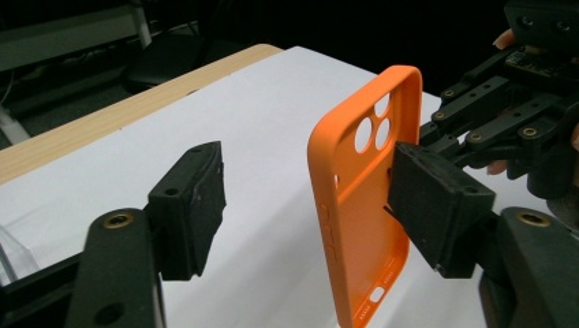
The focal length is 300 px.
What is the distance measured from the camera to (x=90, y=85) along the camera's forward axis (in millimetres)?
1662

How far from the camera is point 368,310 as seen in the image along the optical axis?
203mm

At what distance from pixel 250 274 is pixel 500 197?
0.296m

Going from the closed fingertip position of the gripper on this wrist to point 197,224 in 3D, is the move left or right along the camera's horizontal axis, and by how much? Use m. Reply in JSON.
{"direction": "left", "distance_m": 0.034}

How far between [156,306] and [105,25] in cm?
185.1

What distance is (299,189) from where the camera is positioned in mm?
341

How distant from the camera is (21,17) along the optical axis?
1.317m

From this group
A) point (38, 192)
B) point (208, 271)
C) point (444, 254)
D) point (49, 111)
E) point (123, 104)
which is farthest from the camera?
point (49, 111)

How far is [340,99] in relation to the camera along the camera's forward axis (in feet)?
1.580

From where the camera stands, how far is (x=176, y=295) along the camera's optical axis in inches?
9.76

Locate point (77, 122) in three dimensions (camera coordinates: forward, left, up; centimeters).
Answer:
(44.0, 31.8, 6.3)

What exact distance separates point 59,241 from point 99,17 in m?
1.611

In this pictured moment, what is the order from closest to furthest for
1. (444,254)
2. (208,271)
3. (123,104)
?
(444,254), (208,271), (123,104)

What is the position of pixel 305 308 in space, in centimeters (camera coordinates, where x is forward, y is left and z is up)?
(24.7, -1.3, -12.0)

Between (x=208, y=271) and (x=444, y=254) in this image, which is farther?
(x=208, y=271)

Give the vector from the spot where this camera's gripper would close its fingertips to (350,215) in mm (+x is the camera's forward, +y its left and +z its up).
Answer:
(36, -21, -18)

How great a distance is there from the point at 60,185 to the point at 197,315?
0.733ft

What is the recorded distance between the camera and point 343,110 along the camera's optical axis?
0.108 meters

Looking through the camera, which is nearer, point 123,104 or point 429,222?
point 429,222

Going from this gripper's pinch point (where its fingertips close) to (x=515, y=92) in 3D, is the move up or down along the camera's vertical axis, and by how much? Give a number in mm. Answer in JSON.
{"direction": "up", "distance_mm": 50}

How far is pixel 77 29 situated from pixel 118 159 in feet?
4.800

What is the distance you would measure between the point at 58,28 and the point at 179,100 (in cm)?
138.2

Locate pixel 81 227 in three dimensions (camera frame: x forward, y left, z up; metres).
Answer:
(0.290, 0.205, -0.062)

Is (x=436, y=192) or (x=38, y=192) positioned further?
(x=38, y=192)

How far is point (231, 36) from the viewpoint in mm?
1273

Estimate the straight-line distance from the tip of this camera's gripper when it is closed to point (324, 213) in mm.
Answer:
13

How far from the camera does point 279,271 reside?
0.882 ft
